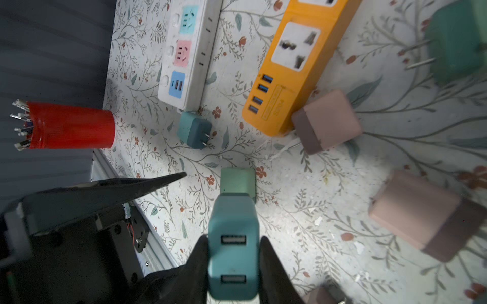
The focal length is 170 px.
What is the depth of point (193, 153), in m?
0.287
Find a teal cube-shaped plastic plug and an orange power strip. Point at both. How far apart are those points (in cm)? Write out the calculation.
Teal cube-shaped plastic plug: pixel (195, 127), depth ~ 24.3 cm
Orange power strip: pixel (315, 22), depth ~ 14.5 cm
Offset in the image plane ~ 14.4 cm
Depth offset = 24.3 - 14.5 = 9.8 cm
Straight-line distance = sqrt(offset in the image plane**2 + depth offset**2) = sqrt(14.4**2 + 9.8**2) = 17.4 cm
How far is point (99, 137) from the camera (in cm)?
45.6
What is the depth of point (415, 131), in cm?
13.3
